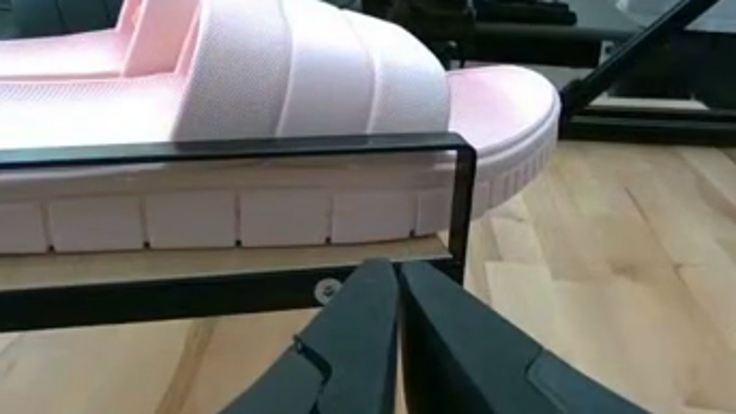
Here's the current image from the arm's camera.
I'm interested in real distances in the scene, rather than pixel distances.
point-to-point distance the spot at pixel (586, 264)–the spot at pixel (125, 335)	13.5 in
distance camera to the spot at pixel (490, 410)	2.5 in
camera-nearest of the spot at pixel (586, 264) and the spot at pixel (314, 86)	the spot at pixel (314, 86)
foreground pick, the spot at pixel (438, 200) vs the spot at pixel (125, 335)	the spot at pixel (438, 200)
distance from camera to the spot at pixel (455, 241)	7.7 in
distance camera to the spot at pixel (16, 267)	7.1 in
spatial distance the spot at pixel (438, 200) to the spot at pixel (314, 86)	1.8 in
